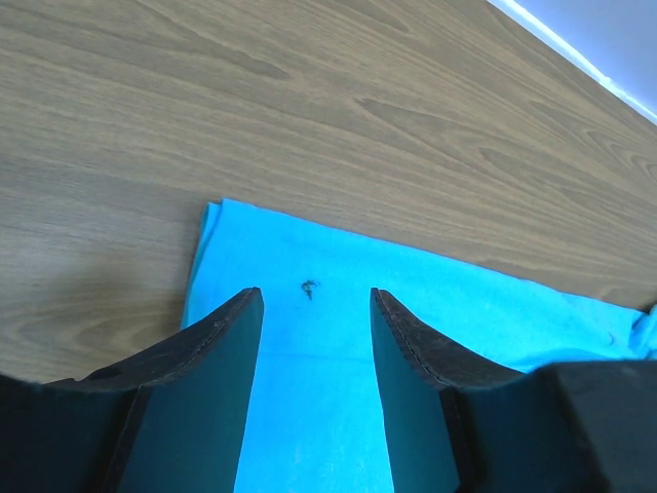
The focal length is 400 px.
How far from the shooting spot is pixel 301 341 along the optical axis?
23.6cm

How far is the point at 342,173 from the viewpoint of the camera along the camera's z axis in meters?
0.263

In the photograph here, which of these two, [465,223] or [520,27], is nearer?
[465,223]

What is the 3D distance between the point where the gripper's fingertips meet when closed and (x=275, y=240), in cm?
8.8

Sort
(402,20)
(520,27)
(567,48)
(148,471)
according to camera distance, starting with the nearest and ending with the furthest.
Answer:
(148,471) → (402,20) → (520,27) → (567,48)

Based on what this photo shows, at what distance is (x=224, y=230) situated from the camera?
21.2cm

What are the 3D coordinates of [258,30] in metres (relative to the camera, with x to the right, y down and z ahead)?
(-0.044, -0.133, 0.240)

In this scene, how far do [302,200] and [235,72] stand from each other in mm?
83

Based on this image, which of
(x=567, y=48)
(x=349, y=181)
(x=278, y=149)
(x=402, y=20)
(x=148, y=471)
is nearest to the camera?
(x=148, y=471)

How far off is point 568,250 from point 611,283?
84 millimetres

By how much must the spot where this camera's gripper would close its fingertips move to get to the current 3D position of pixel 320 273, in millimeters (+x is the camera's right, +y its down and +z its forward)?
(-1, -3, 95)

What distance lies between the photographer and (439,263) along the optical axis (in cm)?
28.9

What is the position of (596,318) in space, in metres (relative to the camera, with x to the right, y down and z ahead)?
(0.256, 0.064, 0.383)

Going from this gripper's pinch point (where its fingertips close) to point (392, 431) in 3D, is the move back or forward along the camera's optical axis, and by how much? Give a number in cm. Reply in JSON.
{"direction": "back", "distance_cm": 4.7}

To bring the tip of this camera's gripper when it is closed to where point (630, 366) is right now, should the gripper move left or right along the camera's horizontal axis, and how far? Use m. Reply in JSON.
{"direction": "right", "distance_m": 0.032}

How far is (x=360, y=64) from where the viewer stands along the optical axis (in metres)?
0.276

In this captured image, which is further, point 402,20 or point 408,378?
point 402,20

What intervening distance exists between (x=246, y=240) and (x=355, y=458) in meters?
0.151

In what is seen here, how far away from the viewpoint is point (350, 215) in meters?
0.263

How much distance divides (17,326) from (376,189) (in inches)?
8.26

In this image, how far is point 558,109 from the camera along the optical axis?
395 millimetres

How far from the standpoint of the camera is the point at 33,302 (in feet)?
0.580

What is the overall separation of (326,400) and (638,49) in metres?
0.478

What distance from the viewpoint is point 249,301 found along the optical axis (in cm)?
13.0

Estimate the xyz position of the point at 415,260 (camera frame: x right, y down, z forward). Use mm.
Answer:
(58, 6, 279)

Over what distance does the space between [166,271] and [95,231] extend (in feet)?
0.123

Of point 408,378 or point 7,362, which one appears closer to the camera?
point 408,378
